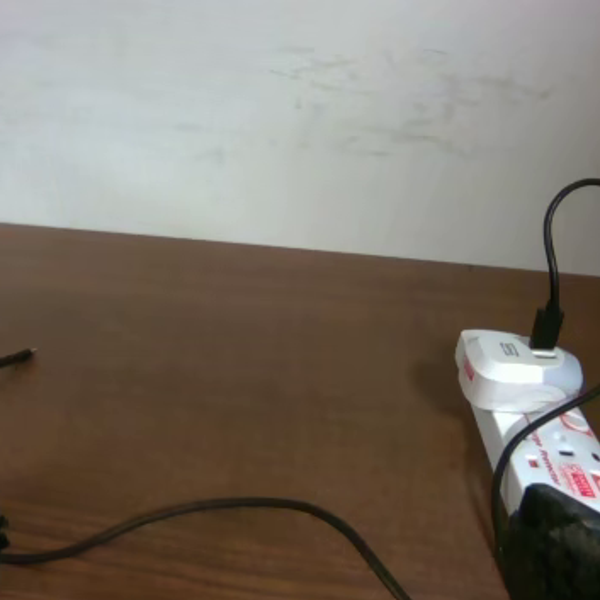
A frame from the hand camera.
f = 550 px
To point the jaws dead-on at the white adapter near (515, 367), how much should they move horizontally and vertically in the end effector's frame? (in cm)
Right: 16.1 cm, down: 10.8 cm.
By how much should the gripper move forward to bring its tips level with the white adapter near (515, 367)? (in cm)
22.5 cm.
